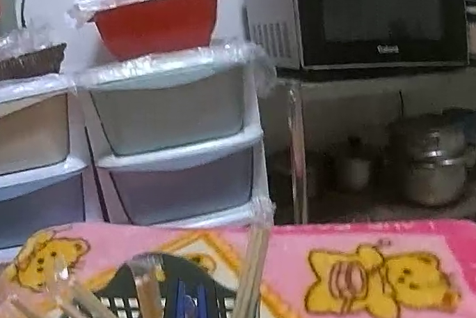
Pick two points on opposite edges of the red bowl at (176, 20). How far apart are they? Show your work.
Real span: about 24.5 cm
Opposite edges: (100, 35), (217, 15)
Span in the image = sqrt((217 - 100)^2 + (35 - 15)^2) = 119 px
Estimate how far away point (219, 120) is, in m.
0.837
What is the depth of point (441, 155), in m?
0.907
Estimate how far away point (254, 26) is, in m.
1.023
